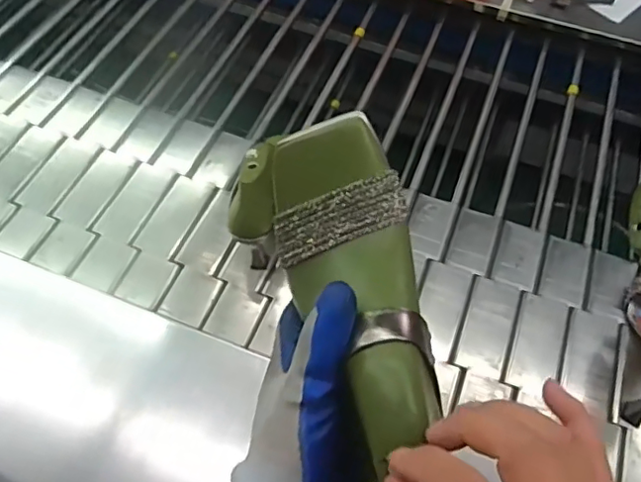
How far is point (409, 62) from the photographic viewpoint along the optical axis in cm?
98.0

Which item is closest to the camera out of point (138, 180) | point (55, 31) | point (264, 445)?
point (264, 445)

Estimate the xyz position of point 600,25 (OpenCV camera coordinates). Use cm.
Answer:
(51.4, -39.4, 95.2)

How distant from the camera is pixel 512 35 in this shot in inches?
38.49

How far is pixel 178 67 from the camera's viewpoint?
967 mm

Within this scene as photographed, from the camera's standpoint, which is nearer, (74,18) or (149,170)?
(149,170)

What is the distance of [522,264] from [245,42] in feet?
2.035

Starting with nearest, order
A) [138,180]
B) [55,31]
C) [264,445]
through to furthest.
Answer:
[264,445] → [138,180] → [55,31]

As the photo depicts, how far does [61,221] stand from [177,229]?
16.8cm

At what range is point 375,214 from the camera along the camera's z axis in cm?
32.8

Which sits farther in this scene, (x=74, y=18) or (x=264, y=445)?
(x=74, y=18)

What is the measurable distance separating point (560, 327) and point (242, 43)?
0.709 metres

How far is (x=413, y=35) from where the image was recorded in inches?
41.28

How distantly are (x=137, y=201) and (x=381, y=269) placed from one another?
589 millimetres

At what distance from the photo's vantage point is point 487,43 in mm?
1085

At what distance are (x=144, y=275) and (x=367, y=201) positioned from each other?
20.28 inches

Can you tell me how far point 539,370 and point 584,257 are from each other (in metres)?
0.185

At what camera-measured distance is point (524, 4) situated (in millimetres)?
984

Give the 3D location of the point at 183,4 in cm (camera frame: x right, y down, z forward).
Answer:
(-26.4, -45.8, 105.7)

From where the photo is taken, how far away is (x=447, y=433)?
0.253 m

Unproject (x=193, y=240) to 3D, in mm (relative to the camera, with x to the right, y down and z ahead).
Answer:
(-175, -3, 790)

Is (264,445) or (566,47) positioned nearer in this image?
(264,445)

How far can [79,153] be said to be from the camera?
2.863 feet
